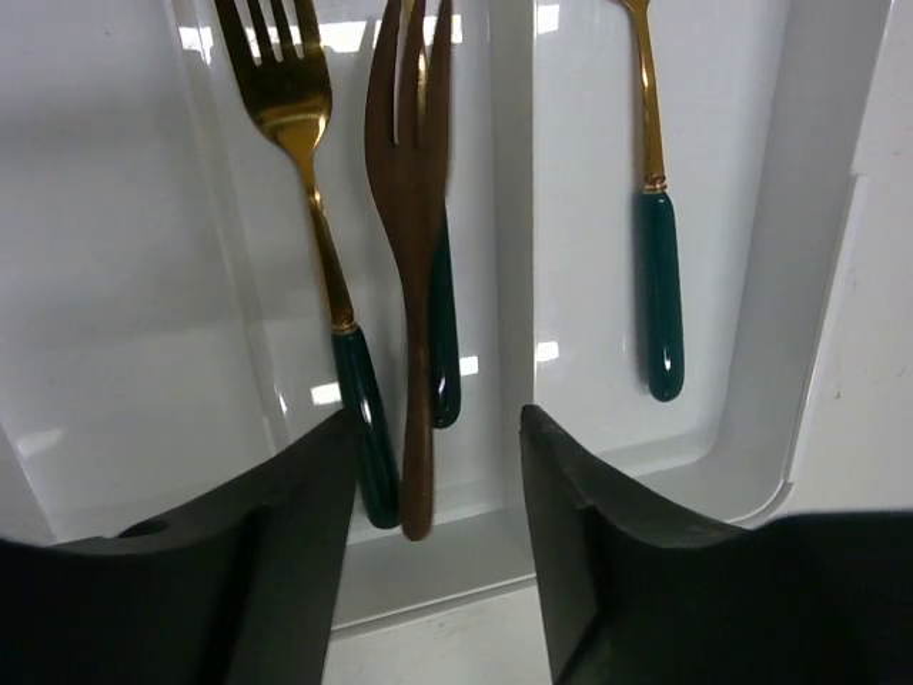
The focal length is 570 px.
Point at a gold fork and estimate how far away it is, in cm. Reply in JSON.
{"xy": [287, 93], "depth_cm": 14.5}
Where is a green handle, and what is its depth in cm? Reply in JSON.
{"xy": [378, 478], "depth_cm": 19.5}
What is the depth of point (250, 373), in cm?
17.7
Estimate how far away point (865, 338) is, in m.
0.255
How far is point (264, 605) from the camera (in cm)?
7.8
